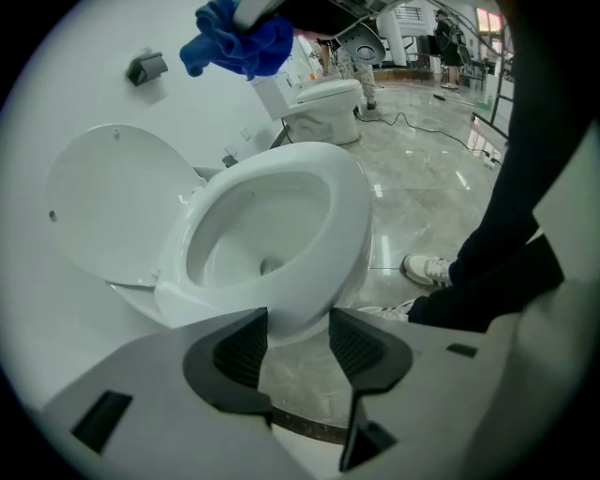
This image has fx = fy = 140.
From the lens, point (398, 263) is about 47.2 cm away.
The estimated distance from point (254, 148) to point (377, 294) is 127.1 cm.
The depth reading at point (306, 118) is 88.8 cm.
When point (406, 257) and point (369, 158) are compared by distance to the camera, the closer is point (406, 257).
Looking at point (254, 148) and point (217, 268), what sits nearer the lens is point (217, 268).
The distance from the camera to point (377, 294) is 45.4 cm.
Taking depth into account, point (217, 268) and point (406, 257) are 62.0 cm apart.
